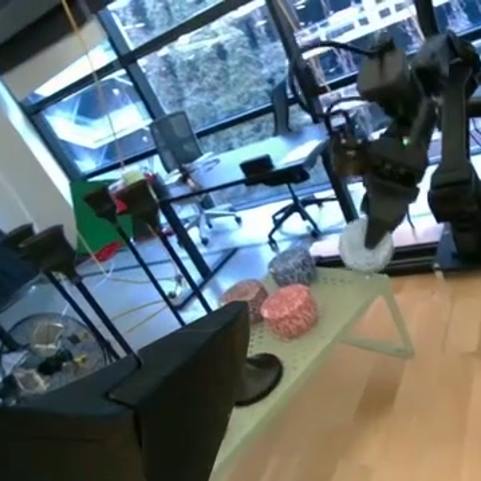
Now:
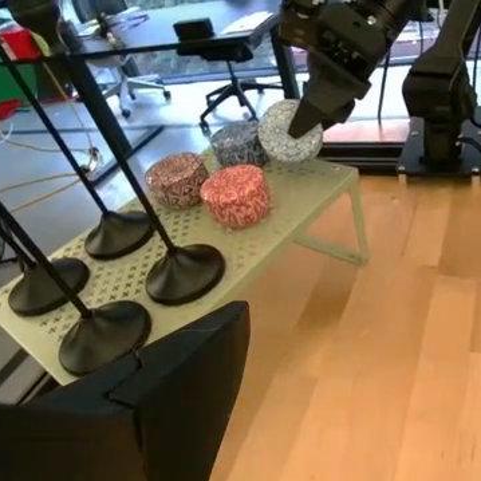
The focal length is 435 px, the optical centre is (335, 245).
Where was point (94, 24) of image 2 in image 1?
[177, 173]
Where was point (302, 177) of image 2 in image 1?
[342, 288]
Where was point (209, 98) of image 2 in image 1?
[275, 217]
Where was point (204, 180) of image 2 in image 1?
[263, 300]
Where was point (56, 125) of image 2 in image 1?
[147, 259]
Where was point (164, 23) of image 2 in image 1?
[232, 164]
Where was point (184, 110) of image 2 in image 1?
[254, 231]
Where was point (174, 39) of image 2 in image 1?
[241, 175]
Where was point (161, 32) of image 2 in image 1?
[230, 172]
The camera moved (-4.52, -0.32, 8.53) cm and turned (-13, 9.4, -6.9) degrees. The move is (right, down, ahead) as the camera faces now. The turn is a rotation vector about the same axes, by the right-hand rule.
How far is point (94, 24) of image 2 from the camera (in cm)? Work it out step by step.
Match in image 1: (177, 173)
Lens distortion: small
Without the rotation = (177, 173) rotated by (13, -9.4, 6.9) degrees = (92, 28)
Shift in y = 28 − 24 = 4 px, too small to triangulate
Estimated depth ≈ 236.3 cm
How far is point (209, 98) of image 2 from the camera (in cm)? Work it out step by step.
Match in image 1: (275, 217)
Lens distortion: small
Without the rotation = (275, 217) rotated by (13, -9.4, 6.9) degrees = (206, 99)
Shift in x = 206 − 209 = -3 px, too small to triangulate
Estimated depth ≈ 329.9 cm
